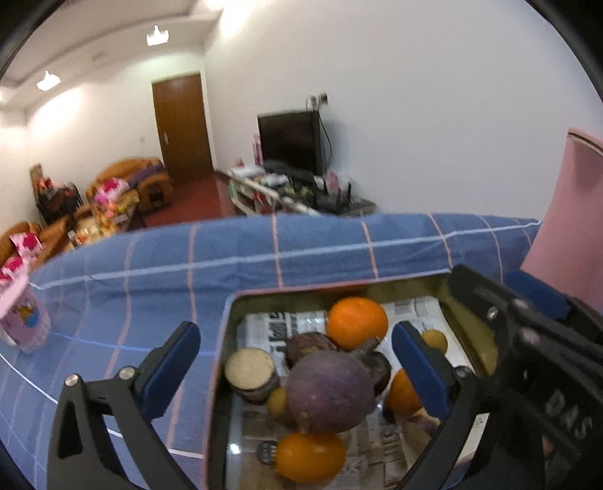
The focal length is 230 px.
### What depth would a depth sensor at the camera report for the spot at (330,392)? Reply in plain English.
The camera sees the spot at (330,392) at a depth of 93mm.

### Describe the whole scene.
A black gripper with blue pads hangs over a newspaper-lined tray holding orange fruits, a large purple round item and other produce. The tray sits on a blue cloth with stripes, with pink objects at either side. Behind it is a white-walled room with a TV, a brown door and brown seating.

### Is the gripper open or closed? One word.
Open

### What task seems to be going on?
The gripper seems to be reaching to pick up or place an item in the tray.

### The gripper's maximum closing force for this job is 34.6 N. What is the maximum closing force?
The maximum closing force is 34.6 N.

